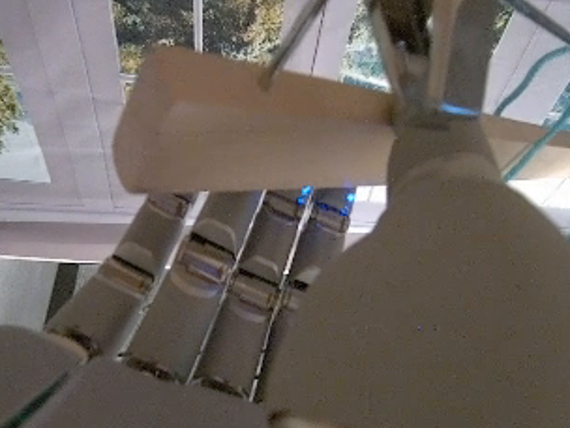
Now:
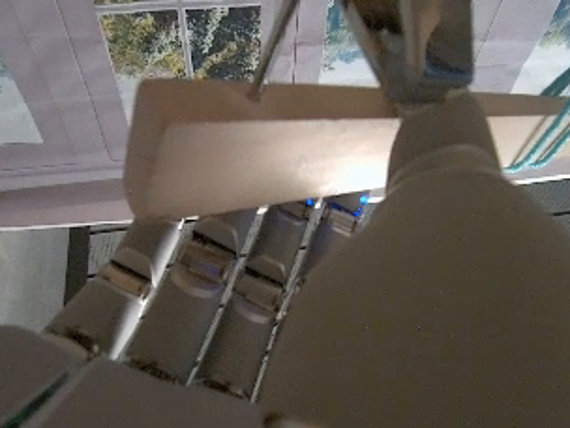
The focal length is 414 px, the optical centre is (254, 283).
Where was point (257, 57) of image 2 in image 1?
hidden
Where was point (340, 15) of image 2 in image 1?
hidden
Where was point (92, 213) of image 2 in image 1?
[84, 251]
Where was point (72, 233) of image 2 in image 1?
[60, 267]
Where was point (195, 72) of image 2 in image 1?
hidden
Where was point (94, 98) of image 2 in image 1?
[106, 151]
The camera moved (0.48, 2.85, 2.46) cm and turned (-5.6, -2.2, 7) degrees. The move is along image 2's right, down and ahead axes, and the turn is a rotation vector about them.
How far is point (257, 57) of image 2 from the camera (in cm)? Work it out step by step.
Same point in image 1: hidden, so can't triangulate
Estimated depth ~ 64.1 cm
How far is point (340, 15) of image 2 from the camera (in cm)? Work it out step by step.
Same point in image 1: hidden, so can't triangulate
Estimated depth ~ 61.5 cm
